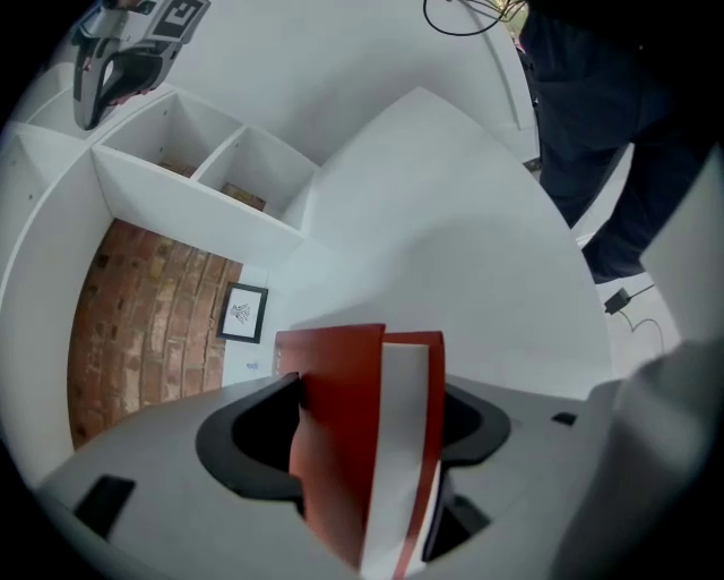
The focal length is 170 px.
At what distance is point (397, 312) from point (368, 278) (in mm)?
59

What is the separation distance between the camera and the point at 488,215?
124 millimetres

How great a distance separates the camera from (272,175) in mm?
450

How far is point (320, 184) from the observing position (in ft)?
1.34

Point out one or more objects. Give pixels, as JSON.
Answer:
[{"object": "book", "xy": [338, 432]}]

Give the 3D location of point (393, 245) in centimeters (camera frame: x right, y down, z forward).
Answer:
(3.6, -5.1, 19.1)

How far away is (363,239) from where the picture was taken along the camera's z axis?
0.23 m

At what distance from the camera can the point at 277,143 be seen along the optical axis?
364mm

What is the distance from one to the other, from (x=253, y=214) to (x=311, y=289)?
7.56 inches

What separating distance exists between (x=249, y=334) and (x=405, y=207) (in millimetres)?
453

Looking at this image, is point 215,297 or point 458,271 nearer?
point 458,271

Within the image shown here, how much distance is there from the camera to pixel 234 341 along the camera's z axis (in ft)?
1.24

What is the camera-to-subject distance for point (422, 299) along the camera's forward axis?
0.15 meters

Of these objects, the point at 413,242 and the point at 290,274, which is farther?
the point at 290,274

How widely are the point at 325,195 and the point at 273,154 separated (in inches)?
9.77

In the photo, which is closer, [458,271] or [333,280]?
[458,271]

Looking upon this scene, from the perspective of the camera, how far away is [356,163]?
0.31 m

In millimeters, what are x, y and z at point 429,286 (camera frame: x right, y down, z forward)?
(62, -3, 149)
